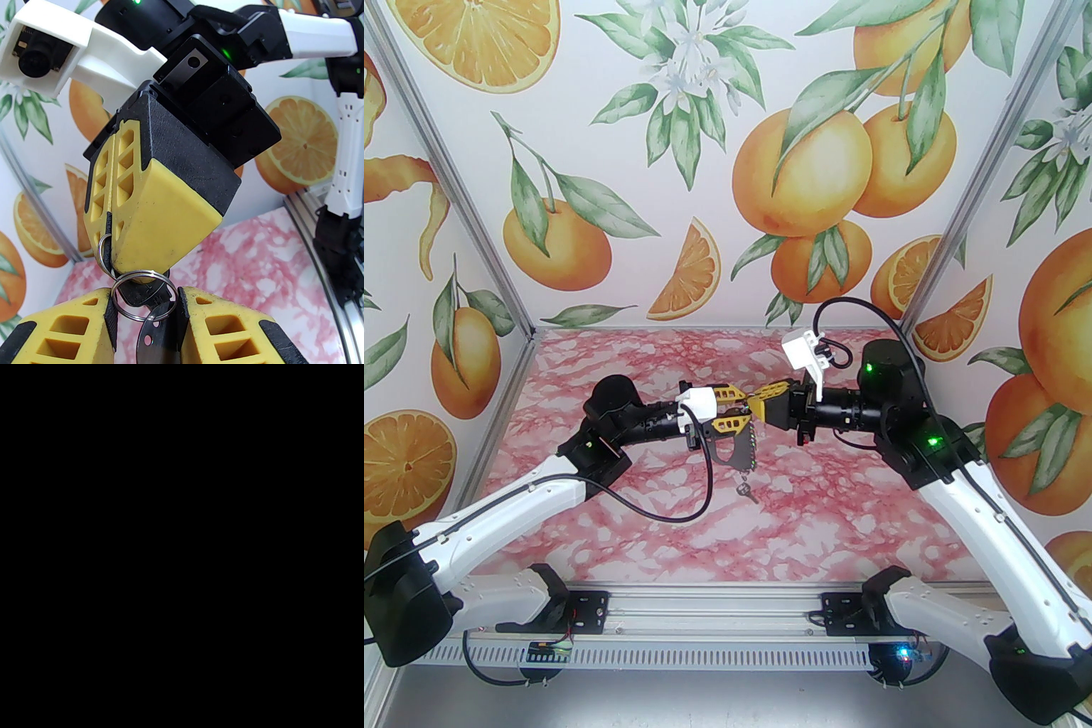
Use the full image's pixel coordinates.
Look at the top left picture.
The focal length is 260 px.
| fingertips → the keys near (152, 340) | 2.3 cm |
